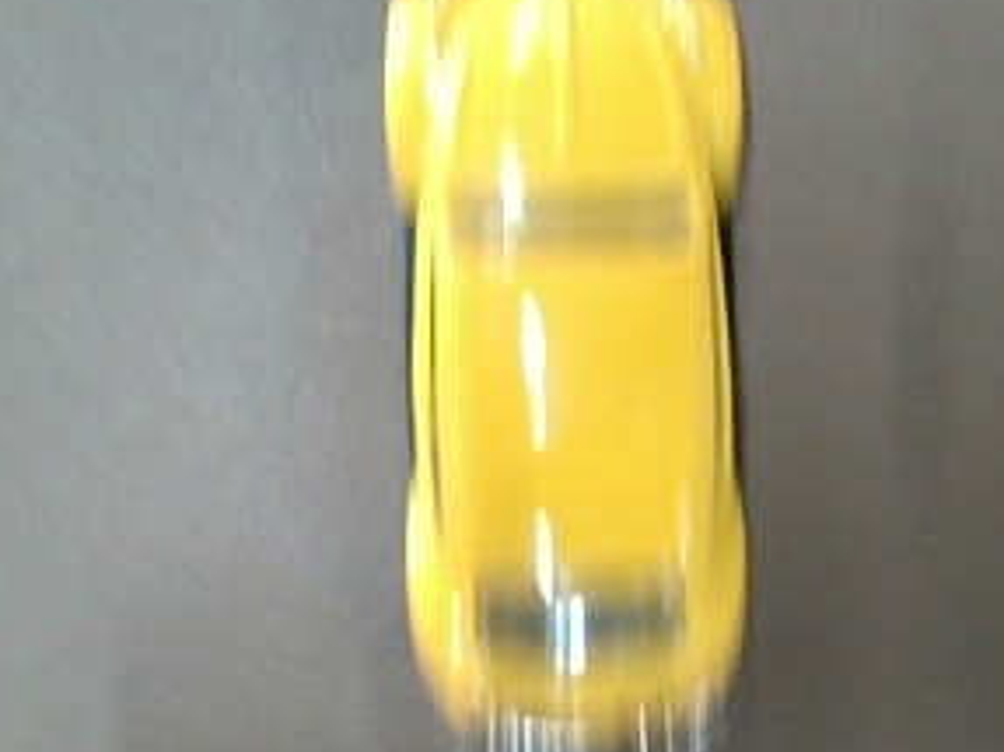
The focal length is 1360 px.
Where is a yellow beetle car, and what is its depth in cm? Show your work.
Position in the image: (571, 365)
Opposite edges: (410, 371), (731, 357)
Apparent span = sqrt((731 - 410)^2 + (371 - 357)^2) = 321 px
Physical span ≈ 3.7 cm
Distance = focal length * physical span / apparent span = 1360 * 3.7 / 321 = 15.7 cm
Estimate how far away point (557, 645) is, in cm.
15.3
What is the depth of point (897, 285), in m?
0.197
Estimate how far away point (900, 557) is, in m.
0.200
